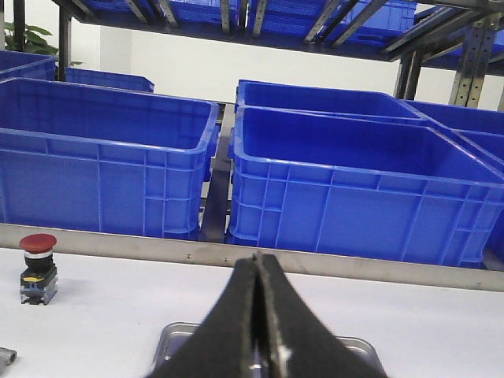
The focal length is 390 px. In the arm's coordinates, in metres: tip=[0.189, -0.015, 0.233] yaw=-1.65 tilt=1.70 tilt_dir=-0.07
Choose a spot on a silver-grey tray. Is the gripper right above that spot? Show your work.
Silver-grey tray: at (176, 334)
Where the gripper would land: below the picture
Offset right in the picture ≈ -0.072 m
Offset up in the picture ≈ 0.274 m
Picture right, in the arm's axes = (cos(yaw), sin(yaw)) = (cos(-1.65), sin(-1.65)) = (-0.079, -0.997)
Picture up, in the arm's axes = (-sin(yaw), cos(yaw)) = (0.997, -0.079)
Move = offset right × picture right + offset up × picture up = -0.072 × (-0.079, -0.997) + 0.274 × (0.997, -0.079) = (0.279, 0.050) m
Target = tip + move = (0.189, -0.015) + (0.279, 0.050) = (0.468, 0.035) m
Distance to move = √(0.279² + 0.050²) = 0.283 m
Lined up (within 0.02 m)? 0.283 ≥ 0.02, so no
